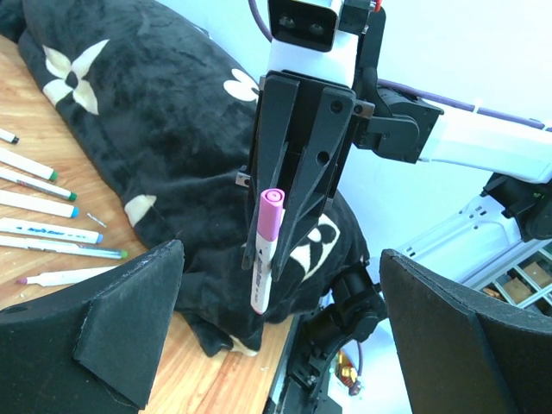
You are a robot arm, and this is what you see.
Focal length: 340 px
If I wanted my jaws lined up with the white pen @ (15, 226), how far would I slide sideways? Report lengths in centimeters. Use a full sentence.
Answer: Relative to the jaws, the side-to-side position of the white pen @ (15, 226) is 25.3 centimeters left.
